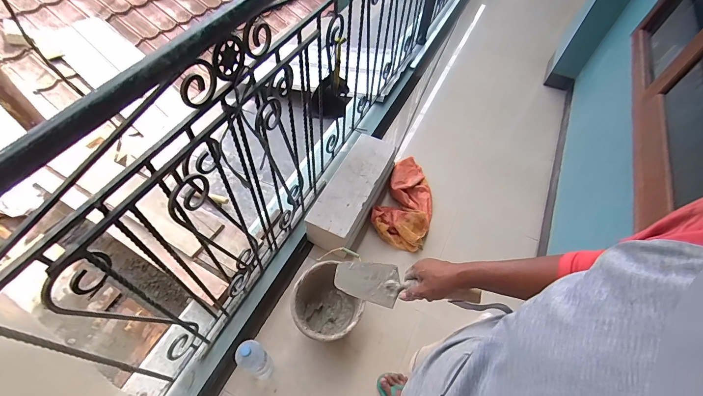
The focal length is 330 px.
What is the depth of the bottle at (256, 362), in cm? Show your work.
Opposite edges: (237, 347), (273, 370)
Real span ≈ 14.6 cm
Span in the image = √((273 - 237)² + (370 - 347)²) = 43 px
Depth = focal length · real span / span in the image = 330 · 14.6 / 43 = 112.0 cm
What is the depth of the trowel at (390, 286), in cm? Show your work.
Opposite edges: (340, 263), (479, 303)
Real span ≈ 29.8 cm
Span in the image = √((479 - 340)² + (303 - 263)²) = 145 px
Depth = focal length · real span / span in the image = 330 · 29.8 / 145 = 67.8 cm
